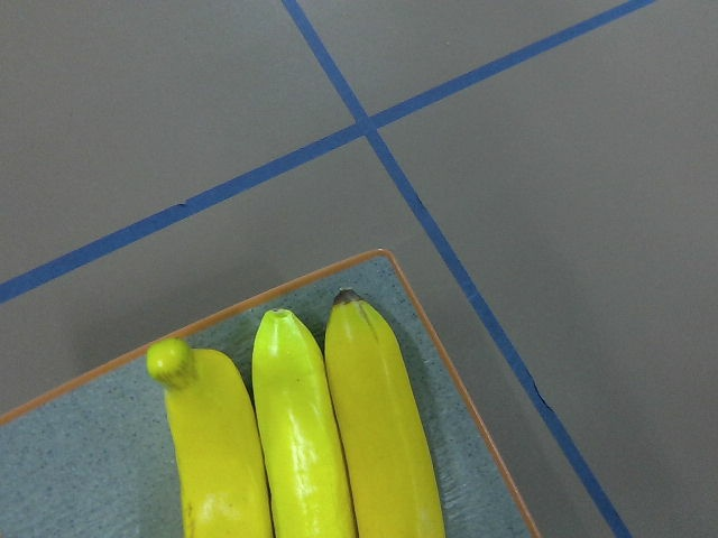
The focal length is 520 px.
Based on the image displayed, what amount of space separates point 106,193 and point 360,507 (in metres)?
0.227

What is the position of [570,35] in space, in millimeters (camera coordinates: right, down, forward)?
(175, -196, 431)

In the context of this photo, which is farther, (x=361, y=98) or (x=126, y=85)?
(x=361, y=98)

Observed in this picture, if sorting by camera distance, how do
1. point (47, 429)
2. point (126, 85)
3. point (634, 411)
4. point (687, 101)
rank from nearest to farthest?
point (47, 429)
point (126, 85)
point (634, 411)
point (687, 101)

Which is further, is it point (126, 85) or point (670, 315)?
point (670, 315)

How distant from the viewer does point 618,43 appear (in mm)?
442

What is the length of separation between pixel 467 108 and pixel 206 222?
0.208 metres

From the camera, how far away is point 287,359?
234 mm

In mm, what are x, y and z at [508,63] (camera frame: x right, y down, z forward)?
(117, -163, 408)

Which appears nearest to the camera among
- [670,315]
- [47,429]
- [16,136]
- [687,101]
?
[47,429]

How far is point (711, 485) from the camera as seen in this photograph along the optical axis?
1.197 feet

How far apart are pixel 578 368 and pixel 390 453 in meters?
0.190

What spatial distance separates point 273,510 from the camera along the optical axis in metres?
0.224

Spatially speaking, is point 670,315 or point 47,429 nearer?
point 47,429

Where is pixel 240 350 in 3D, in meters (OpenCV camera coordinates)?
(-0.057, 0.038, 0.251)

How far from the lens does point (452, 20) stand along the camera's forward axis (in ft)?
1.323

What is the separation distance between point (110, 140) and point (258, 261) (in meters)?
0.115

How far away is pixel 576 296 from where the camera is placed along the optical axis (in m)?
0.374

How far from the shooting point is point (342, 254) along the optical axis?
336 millimetres

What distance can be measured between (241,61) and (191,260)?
0.142 m

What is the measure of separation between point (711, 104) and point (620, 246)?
179 mm

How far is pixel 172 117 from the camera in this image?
1.079 feet

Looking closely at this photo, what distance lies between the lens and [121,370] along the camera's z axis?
233 mm
